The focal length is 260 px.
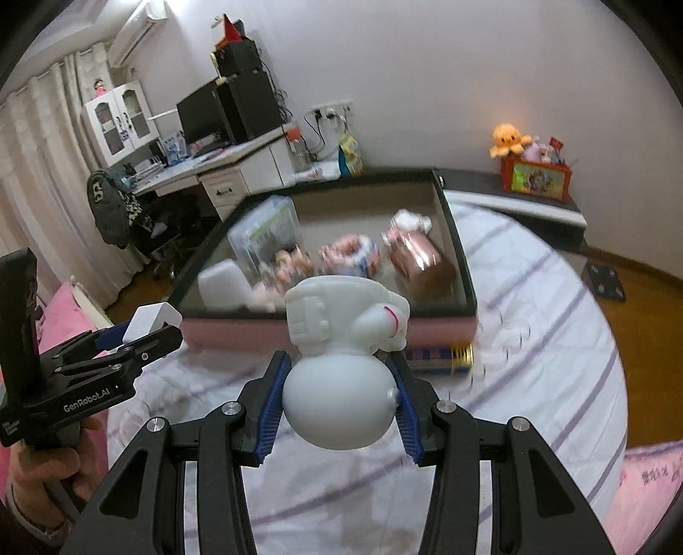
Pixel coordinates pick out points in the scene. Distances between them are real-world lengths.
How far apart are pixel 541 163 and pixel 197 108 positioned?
74.93 inches

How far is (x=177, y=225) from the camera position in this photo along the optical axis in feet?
5.191

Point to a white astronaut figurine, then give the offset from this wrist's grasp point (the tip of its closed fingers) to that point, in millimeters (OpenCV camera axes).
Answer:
[342,325], offset (1, -24, -30)

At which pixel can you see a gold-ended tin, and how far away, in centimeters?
(440, 357), 17.0 centimeters

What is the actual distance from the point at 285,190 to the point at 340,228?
0.103 meters

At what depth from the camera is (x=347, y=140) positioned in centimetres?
115.3

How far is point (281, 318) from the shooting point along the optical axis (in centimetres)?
18.2

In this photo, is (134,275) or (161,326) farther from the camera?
(134,275)

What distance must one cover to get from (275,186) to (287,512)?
1358 mm

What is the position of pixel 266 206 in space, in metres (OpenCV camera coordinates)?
(-0.084, -0.104, 0.298)

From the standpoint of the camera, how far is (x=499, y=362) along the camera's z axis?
0.548 feet

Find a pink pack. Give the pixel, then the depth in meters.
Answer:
(416, 251), 0.208 meters

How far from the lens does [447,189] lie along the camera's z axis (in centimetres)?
97.4

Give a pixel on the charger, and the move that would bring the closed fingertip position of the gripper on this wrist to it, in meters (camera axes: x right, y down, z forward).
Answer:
(150, 320), offset (-0.139, -0.016, 0.029)

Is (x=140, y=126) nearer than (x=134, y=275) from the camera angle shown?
Yes

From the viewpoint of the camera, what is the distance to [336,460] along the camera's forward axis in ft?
0.493

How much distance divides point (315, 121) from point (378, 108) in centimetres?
36.0

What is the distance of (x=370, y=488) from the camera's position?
132 millimetres

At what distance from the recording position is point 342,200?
1.143 feet

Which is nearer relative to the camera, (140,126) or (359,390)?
(359,390)

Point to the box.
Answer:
(453, 238)

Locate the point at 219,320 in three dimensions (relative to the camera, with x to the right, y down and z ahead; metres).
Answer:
(-0.096, 0.023, 0.201)
